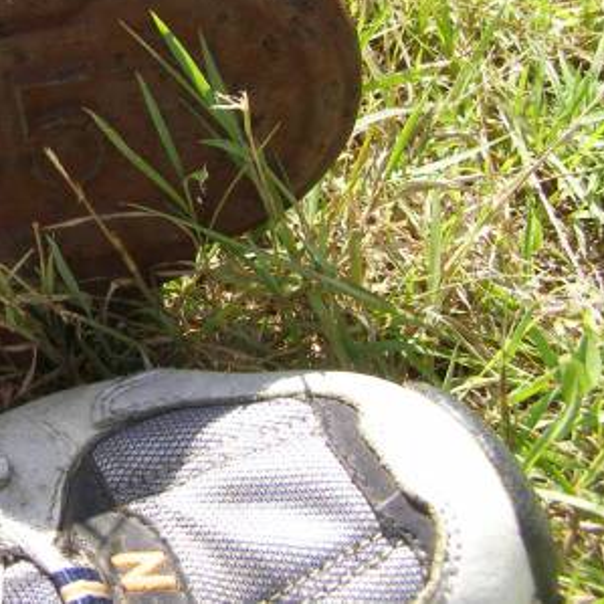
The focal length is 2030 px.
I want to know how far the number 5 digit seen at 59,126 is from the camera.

656 millimeters

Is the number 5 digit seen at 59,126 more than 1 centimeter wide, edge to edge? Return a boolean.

true

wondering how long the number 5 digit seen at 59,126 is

35 millimeters

